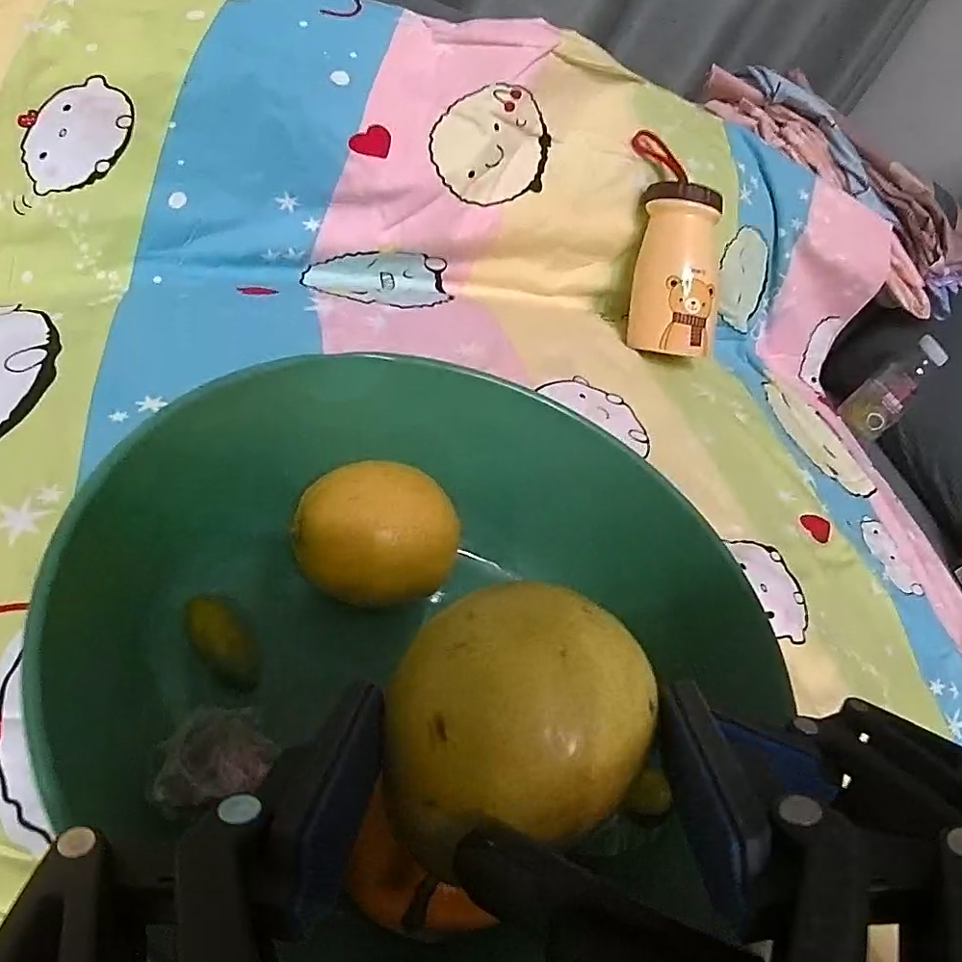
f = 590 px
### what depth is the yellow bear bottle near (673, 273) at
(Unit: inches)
roughly 15.7 inches

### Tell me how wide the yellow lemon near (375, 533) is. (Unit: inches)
roughly 2.3 inches

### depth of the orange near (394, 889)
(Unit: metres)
roughly 0.120 metres

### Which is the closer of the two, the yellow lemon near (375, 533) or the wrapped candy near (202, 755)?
the wrapped candy

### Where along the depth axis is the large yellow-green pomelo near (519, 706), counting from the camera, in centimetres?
roughly 10.4 centimetres

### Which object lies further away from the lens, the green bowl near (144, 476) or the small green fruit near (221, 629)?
the small green fruit

